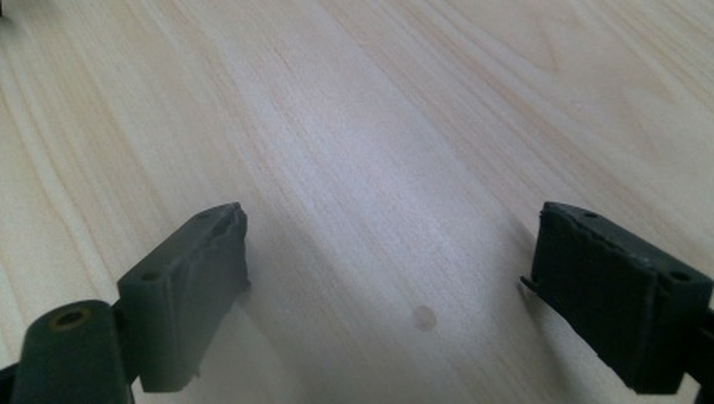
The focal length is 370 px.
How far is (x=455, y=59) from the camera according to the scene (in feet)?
0.412

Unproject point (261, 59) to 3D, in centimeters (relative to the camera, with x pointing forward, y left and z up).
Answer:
(12.7, 3.3, 5.0)

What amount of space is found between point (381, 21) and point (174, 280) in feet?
0.371

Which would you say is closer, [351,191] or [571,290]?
[571,290]

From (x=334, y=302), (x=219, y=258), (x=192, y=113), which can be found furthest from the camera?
(x=192, y=113)

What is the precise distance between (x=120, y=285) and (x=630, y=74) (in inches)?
6.18

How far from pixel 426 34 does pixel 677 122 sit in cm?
8.6

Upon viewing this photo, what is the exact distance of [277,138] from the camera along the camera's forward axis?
0.381 ft

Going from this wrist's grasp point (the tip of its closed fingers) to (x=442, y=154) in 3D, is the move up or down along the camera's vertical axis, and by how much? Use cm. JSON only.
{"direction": "up", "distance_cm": 2.3}

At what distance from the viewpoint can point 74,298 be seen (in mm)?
100

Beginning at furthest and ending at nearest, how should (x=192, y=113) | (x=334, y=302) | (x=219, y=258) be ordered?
1. (x=192, y=113)
2. (x=334, y=302)
3. (x=219, y=258)

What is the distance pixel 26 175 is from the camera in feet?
0.371

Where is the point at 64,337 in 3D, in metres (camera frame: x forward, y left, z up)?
(0.054, 0.044, -0.020)

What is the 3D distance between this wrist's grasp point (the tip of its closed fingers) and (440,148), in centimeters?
3.1

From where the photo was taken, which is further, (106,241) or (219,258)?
(106,241)

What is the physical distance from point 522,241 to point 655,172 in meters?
0.049

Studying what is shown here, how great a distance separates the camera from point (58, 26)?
13.3 cm

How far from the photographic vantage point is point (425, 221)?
10.7 centimetres

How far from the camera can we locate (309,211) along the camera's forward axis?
0.354ft

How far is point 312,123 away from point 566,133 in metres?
0.081

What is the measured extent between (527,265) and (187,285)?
3.42 inches

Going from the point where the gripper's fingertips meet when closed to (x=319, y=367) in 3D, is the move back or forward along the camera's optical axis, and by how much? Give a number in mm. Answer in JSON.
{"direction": "back", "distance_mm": 18}

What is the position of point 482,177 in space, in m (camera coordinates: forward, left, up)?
(0.111, -0.039, 0.008)

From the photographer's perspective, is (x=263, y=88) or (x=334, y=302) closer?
(x=334, y=302)

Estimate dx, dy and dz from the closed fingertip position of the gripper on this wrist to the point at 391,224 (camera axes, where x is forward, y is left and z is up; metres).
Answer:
(-0.006, -0.001, 0.002)

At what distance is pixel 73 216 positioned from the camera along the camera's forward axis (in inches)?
4.27

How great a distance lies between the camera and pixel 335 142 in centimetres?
11.6
